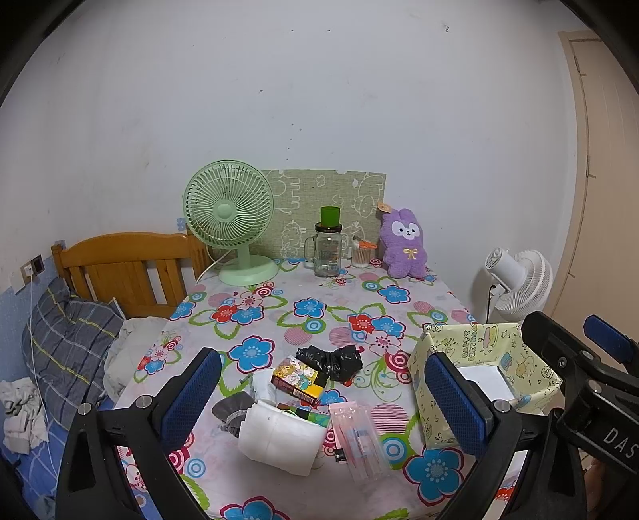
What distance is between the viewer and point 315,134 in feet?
2.070

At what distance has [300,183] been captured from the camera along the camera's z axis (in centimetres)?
70.0

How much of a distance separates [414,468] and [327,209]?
0.579 meters

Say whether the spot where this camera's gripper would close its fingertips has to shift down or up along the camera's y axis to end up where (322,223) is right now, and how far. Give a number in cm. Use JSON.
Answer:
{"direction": "up", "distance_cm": 18.2}

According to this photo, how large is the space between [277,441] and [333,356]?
16.7 cm

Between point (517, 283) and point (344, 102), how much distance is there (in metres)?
0.828

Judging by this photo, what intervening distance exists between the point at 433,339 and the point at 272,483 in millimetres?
293

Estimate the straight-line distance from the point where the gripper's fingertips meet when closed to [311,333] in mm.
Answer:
342

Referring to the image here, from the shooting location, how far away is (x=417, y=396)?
308mm

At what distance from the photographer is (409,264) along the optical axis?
26.26 inches

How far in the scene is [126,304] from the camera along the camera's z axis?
31.39 inches

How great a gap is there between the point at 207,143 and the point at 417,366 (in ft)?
2.578

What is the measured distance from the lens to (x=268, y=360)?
1.301 feet

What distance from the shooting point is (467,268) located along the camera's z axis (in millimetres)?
860

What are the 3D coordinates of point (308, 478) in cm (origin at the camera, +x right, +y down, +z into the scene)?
(-1.6, 23.2, 21.7)

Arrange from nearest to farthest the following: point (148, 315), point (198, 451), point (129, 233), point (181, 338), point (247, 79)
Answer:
point (198, 451)
point (181, 338)
point (247, 79)
point (129, 233)
point (148, 315)

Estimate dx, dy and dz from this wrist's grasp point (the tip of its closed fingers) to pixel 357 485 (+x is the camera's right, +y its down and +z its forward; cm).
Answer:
(4.1, 20.3, 7.8)

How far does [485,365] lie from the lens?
34.9 centimetres

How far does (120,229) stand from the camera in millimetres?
690

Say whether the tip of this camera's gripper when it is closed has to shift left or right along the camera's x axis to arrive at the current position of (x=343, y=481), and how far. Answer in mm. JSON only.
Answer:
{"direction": "right", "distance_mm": 25}

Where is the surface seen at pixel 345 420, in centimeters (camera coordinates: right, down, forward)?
(2.9, 17.6, 27.2)

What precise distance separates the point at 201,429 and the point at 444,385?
12.67 inches

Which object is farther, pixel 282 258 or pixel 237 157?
pixel 282 258

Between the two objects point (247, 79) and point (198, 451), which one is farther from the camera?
point (247, 79)

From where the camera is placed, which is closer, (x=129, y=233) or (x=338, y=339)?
(x=338, y=339)

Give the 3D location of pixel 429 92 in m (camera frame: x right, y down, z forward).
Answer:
(0.345, -0.600, 0.564)

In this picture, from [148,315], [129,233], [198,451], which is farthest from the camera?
[148,315]
